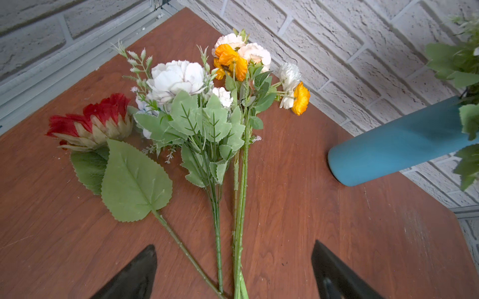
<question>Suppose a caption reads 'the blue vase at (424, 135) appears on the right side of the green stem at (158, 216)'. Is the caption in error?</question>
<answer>No.</answer>
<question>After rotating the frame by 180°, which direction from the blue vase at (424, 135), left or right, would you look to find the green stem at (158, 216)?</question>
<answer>Right.</answer>
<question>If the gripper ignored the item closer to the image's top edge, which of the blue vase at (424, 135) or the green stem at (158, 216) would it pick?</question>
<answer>The green stem.</answer>
